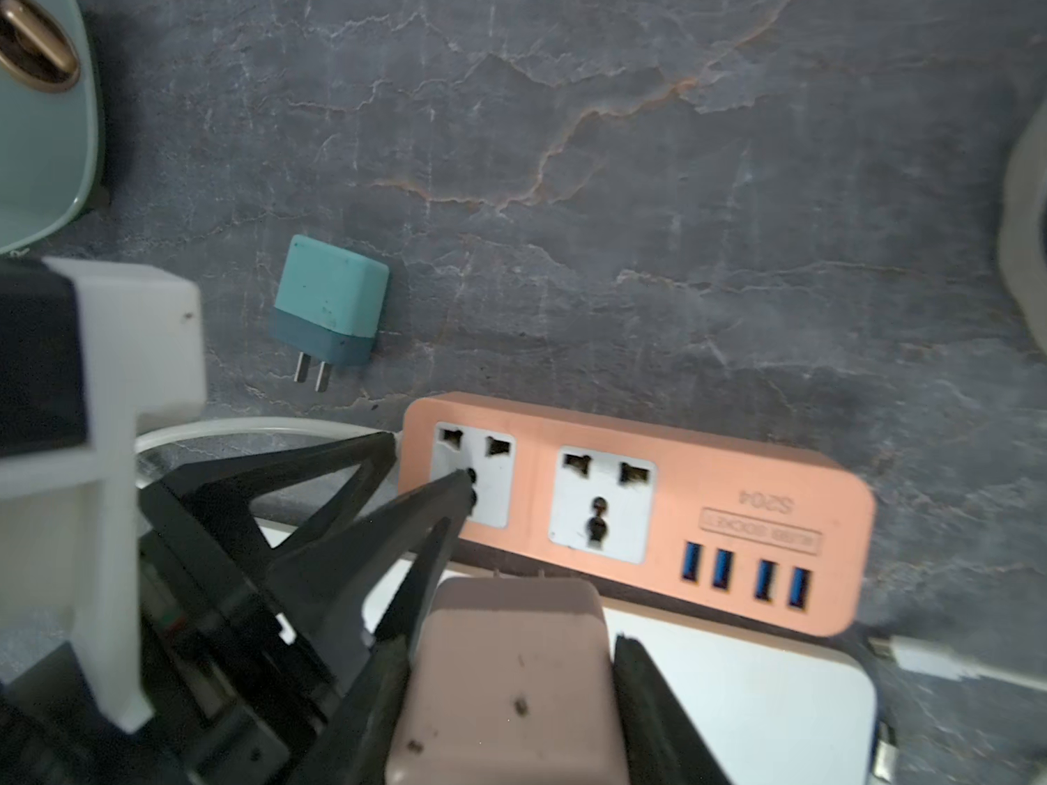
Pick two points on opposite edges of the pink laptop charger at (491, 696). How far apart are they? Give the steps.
Physical size ≈ 3.8 cm
Edge pixels: (405, 696), (615, 696)
Apparent size = 615 − 405 = 210 px
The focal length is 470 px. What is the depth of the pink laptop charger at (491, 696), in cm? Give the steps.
Depth = focal length × physical size ÷ apparent size = 470 × 3.8 ÷ 210 = 8.5 cm
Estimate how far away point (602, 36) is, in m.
0.182
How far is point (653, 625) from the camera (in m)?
0.176
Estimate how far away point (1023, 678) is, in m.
0.151
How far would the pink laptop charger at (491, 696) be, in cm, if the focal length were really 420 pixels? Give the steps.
Depth = focal length × physical size ÷ apparent size = 420 × 3.8 ÷ 210 = 7.6 cm
